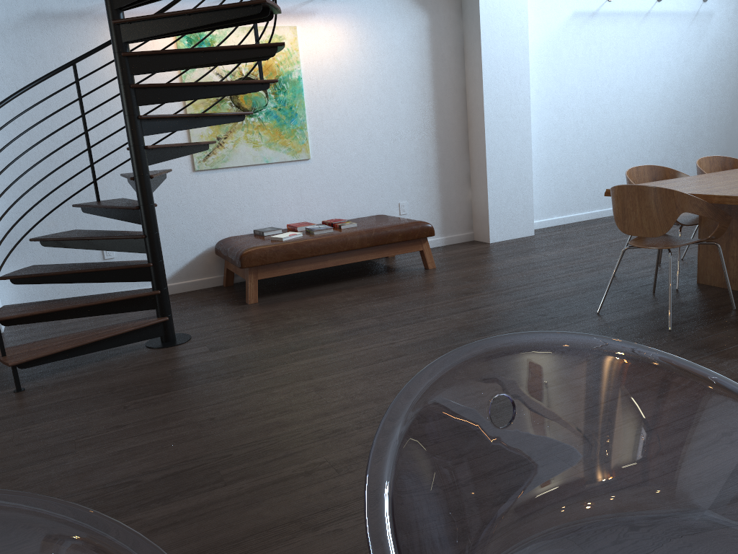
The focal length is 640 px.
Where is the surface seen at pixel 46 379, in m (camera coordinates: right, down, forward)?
(-1.92, 0.61, 3.80)

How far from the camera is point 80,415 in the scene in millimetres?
3227

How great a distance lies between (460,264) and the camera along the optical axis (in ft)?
19.4

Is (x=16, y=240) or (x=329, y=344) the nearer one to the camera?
(x=329, y=344)

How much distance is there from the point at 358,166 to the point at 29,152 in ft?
9.48

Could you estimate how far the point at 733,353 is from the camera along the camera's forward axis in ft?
10.8

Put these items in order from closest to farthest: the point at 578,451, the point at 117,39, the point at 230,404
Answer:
the point at 578,451, the point at 230,404, the point at 117,39

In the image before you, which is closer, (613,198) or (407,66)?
(613,198)

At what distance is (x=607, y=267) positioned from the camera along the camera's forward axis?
5.30 metres

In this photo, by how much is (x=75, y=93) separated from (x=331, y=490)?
424cm

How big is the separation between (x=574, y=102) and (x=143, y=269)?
17.7 feet

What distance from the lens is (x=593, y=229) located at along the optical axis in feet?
23.2

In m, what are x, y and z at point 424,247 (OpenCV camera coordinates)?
(0.51, -0.27, 5.81)

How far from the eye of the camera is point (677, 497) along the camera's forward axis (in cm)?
74

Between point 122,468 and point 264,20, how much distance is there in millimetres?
2731

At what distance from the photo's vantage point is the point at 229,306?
5136mm

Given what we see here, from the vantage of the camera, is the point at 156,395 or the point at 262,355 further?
the point at 262,355

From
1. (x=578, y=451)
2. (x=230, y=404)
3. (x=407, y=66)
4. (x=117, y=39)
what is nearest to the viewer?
(x=578, y=451)

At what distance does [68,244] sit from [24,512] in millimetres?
4319

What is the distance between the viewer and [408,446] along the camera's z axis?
0.62 meters

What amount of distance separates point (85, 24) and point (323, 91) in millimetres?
2082

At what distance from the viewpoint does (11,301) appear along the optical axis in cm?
520

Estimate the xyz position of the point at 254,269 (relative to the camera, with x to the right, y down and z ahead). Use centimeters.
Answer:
(-93, -6, 515)
